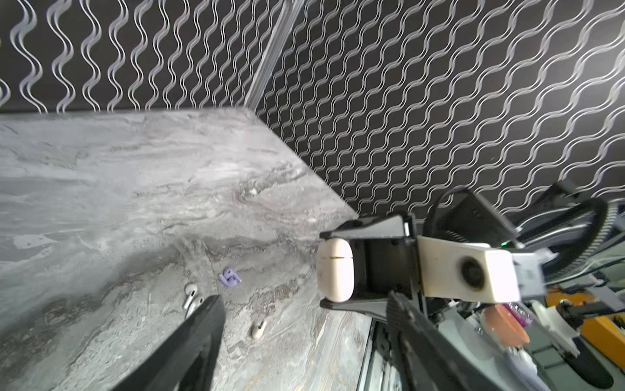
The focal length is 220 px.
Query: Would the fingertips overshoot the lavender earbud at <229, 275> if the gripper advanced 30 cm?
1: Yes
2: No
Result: 1: Yes
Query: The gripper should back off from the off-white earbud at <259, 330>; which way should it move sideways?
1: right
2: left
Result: 1: right
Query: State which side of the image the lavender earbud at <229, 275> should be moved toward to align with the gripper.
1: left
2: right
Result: 2: right
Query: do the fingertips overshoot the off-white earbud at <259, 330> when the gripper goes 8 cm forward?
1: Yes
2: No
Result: 2: No
